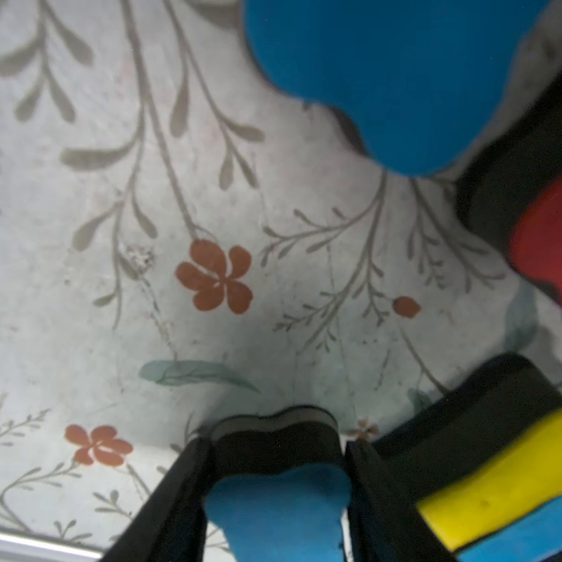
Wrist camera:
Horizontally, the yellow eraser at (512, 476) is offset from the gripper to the right.
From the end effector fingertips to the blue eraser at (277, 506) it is 1.4 centimetres.
